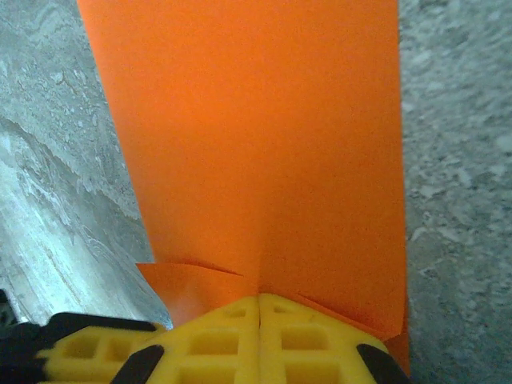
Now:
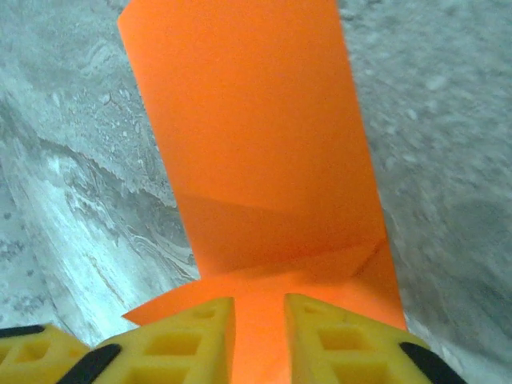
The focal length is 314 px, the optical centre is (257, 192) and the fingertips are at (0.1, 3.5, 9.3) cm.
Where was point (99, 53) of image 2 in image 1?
[49, 19]
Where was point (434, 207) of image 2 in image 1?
[474, 303]
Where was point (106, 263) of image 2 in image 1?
[62, 259]
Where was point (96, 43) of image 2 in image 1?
[45, 5]
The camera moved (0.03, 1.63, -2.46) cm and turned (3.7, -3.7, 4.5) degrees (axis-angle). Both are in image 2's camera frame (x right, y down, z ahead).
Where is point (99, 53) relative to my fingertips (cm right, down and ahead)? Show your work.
In image 1: (49, 19)
Lens distortion: small
Corrected for the turn = (49, 19) rotated by (-3.7, 3.7, -4.5) degrees = (72, 65)
Parallax in x = 72 - 99 = -27 px
Pixels from centre = 72 - 257 = -185 px
Depth = (focal length · move right - pixels from centre · move ahead) / parallax = (314 · 0.03 - (-185) · (-2.46)) / (-27) = (9.42 - 455.1) / (-27) = -445.68 / (-27) = 16.5 cm
Right of the camera = (x - centre x) · depth / focal length = (99 - 257) · 16.5 / 314 = -8.3 cm
Down from the camera = (y - centre y) · depth / focal length = (53 - 192) · 16.5 / 314 = -7.3 cm
From the fingertips = (right, down, depth) - fingertips = (-8.3, -7.3, 16.5) - (0.1, 3.5, 9.3) = (-8.4, -10.8, 7.2) cm
Between the fingers? no
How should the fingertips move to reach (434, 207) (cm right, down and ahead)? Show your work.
In image 1: (474, 303)
Lens distortion: small
Corrected for the turn = (474, 303) rotated by (-3.7, 3.7, -4.5) degrees = (521, 313)
Parallax in y = 313 - 207 = 106 px
Pixels from centre = 313 - 192 = 121 px
Depth = (focal length · move down - pixels from centre · move ahead) / parallax = (314 · 1.63 - 121 · (-2.46)) / 106 = (511.82 - (-297.66)) / 106 = 809.48 / 106 = 7.6 cm
Right of the camera = (x - centre x) · depth / focal length = (434 - 257) · 7.6 / 314 = 4.3 cm
Down from the camera = (y - centre y) · depth / focal length = (207 - 192) · 7.6 / 314 = 0.4 cm
From the fingertips = (right, down, depth) - fingertips = (4.3, 0.4, 7.6) - (0.1, 3.5, 9.3) = (4.2, -3.1, -1.7) cm
Between the fingers? no
